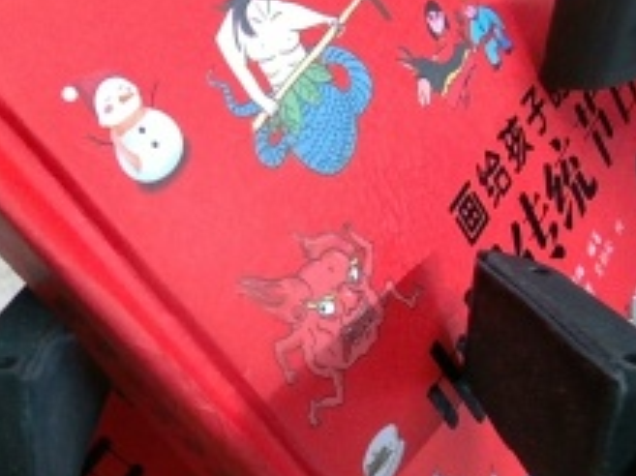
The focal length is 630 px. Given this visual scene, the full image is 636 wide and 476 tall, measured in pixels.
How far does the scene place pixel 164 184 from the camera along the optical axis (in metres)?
0.072

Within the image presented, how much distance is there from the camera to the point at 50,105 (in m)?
0.064

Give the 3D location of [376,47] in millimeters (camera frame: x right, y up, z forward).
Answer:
(8, 29, 99)

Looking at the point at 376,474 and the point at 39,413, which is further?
the point at 376,474

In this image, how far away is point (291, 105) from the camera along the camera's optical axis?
0.086m

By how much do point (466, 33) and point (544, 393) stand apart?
6.7 centimetres

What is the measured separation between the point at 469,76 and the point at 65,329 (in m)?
0.080

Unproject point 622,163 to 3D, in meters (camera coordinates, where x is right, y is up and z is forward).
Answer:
(0.072, 0.018, 0.163)

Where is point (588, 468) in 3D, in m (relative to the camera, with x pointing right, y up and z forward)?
(0.028, -0.024, 0.069)

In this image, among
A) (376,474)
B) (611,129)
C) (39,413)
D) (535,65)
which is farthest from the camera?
(611,129)

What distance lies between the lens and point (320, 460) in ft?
0.262

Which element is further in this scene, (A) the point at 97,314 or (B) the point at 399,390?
(B) the point at 399,390

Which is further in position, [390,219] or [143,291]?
[390,219]

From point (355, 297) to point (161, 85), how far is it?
0.126 ft

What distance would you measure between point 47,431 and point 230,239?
0.100 feet

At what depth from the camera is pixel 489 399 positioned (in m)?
0.091

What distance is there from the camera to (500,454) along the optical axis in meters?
0.105

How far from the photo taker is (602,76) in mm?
125

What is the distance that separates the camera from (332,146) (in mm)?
90

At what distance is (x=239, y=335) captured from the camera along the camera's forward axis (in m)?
0.075

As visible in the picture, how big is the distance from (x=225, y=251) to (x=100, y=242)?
0.051 feet

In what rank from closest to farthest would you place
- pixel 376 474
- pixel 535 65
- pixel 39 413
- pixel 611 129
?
pixel 39 413 → pixel 376 474 → pixel 535 65 → pixel 611 129

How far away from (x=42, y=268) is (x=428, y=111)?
6.6cm
